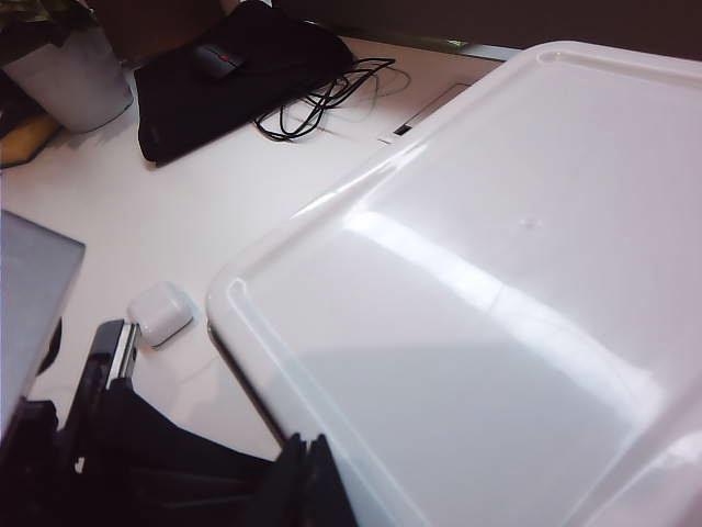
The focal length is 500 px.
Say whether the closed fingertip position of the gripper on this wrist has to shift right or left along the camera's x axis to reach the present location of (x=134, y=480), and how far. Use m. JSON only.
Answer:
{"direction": "left", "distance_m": 0.062}

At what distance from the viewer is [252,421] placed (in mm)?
321

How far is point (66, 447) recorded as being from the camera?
0.508ft

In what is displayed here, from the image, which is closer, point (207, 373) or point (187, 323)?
point (207, 373)

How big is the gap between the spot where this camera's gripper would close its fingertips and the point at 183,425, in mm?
271

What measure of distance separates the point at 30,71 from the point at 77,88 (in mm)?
61

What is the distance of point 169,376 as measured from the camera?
1.215 ft

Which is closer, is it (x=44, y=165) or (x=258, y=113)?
(x=258, y=113)

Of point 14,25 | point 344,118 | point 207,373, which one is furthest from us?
point 14,25

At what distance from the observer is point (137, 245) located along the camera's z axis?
1.674ft

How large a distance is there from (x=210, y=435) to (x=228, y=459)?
16.8 centimetres

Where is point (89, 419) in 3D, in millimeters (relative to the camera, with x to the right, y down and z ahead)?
(-87, 51, 163)

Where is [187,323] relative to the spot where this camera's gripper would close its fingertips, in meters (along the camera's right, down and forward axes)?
(-0.128, 0.012, 0.306)

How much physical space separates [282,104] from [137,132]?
0.20m

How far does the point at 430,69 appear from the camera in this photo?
0.58m

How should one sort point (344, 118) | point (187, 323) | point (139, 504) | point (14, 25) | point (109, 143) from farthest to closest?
point (109, 143) > point (14, 25) > point (344, 118) > point (187, 323) > point (139, 504)

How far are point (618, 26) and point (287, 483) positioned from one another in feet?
1.43

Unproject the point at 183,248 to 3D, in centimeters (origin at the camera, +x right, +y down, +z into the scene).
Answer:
(-16.7, -1.3, 48.2)

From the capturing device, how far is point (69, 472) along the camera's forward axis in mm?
152

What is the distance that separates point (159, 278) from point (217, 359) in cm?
13.5

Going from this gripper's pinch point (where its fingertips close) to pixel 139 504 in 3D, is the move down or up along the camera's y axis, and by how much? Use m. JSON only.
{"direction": "down", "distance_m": 0.039}

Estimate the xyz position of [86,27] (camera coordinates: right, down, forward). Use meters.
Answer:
(-0.384, -0.331, 0.708)

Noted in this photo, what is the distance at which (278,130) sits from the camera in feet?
1.94

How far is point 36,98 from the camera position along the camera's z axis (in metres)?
0.75

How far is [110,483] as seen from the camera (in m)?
0.16

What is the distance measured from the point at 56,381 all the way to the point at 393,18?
0.52 metres
